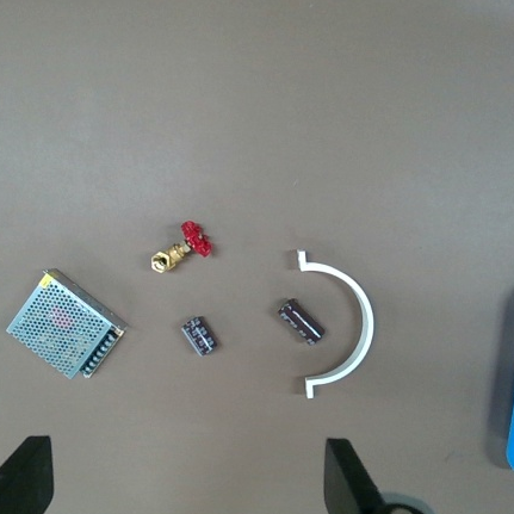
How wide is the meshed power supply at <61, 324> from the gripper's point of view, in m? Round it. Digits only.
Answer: 0.13
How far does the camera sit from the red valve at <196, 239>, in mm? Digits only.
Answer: 575
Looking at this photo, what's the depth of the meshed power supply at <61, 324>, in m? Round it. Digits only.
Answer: 0.61
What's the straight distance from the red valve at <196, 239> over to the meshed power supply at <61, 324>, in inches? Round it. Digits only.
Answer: 8
